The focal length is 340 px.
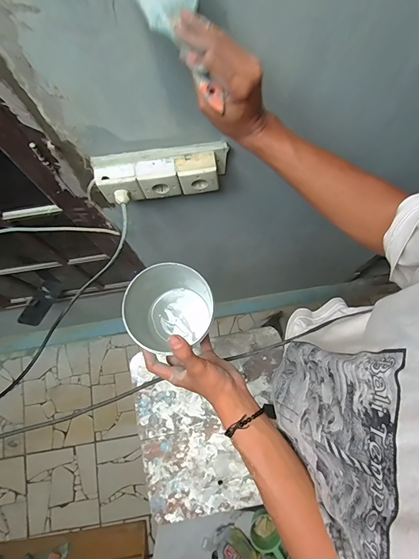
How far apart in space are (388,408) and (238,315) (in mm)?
2179

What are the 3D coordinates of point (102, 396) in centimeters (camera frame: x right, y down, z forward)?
(-71.8, 80.1, 231.4)

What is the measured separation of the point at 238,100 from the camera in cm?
41.6

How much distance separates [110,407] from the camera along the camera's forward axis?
92.38 inches

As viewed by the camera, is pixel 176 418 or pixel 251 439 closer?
pixel 251 439

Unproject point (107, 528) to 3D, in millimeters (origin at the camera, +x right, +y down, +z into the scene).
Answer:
(-651, 1612, 2149)

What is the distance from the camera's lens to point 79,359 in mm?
2440

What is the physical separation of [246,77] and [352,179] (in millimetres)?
177

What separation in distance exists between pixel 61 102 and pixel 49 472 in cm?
244.5

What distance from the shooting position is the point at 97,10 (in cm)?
49.4

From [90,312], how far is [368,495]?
6.928 ft

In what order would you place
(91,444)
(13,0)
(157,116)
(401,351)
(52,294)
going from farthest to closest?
(91,444), (52,294), (157,116), (13,0), (401,351)

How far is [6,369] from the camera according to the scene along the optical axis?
2507 millimetres

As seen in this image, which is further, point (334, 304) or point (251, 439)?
point (334, 304)

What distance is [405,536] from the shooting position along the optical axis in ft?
0.62

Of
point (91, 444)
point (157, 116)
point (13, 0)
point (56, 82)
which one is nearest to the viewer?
point (13, 0)

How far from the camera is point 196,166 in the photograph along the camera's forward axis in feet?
2.52

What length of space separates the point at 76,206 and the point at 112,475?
79.11 inches

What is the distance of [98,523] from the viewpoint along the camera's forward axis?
2138 millimetres

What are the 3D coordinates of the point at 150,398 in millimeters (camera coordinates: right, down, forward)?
(-129, 267, 752)

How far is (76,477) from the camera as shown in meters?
2.27

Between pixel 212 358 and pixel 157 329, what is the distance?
103 mm

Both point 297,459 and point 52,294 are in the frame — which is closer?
point 297,459
